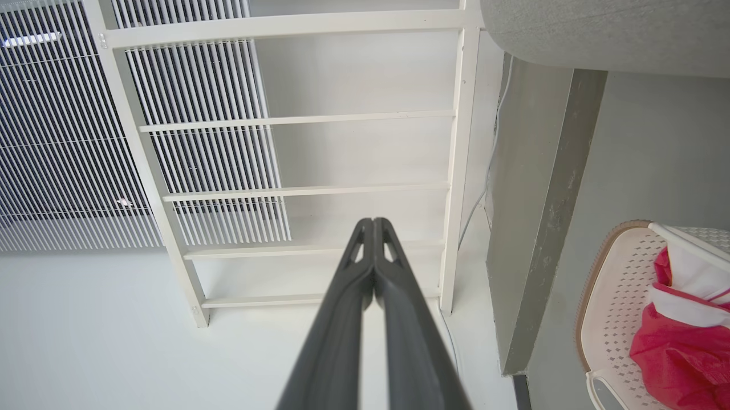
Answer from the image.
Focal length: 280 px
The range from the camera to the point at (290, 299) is 937 mm.
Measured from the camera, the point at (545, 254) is 694 mm away.
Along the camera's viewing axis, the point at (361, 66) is 864 mm out.
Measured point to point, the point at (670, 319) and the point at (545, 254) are 343 mm apart.
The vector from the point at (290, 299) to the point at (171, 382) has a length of 469 mm.
